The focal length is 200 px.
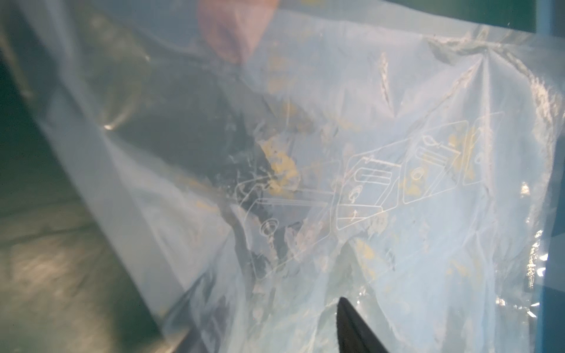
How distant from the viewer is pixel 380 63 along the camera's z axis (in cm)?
10.5

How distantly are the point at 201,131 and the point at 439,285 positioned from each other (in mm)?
209

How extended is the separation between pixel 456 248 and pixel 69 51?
0.25m

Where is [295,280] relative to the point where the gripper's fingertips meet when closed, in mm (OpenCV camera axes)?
(8, 2, 13)

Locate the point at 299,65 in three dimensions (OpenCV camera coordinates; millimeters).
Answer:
(9, -47, 89)

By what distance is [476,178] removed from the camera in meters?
0.16

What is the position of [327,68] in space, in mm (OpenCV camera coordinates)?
(22, -49, 94)

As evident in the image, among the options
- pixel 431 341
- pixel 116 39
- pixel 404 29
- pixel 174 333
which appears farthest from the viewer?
pixel 431 341

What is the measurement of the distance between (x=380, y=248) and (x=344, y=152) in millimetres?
70

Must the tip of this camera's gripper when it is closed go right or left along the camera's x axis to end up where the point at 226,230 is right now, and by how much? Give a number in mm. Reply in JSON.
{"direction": "left", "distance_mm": 25}

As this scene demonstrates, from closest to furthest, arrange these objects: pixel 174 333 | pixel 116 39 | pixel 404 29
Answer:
pixel 116 39 < pixel 174 333 < pixel 404 29

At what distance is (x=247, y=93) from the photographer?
0.08m

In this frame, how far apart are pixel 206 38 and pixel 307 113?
0.163 feet

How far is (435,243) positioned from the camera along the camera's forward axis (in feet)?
0.51

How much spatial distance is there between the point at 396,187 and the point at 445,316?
0.436 feet

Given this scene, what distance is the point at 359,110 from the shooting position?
105 millimetres

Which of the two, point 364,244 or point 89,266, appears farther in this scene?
point 364,244

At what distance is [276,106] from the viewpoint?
0.09 m

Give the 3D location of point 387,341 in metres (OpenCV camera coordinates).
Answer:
(0.080, 0.115, 0.148)

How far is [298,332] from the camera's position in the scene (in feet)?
0.37

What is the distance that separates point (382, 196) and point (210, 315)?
0.11 metres

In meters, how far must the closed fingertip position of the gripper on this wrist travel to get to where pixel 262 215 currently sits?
0.04

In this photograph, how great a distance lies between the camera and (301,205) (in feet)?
0.34

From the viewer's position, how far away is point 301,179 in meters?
0.10

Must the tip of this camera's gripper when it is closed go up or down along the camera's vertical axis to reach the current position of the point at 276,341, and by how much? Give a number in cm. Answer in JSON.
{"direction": "down", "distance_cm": 3.3}

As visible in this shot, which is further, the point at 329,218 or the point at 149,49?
the point at 329,218

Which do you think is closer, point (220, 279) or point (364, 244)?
point (220, 279)
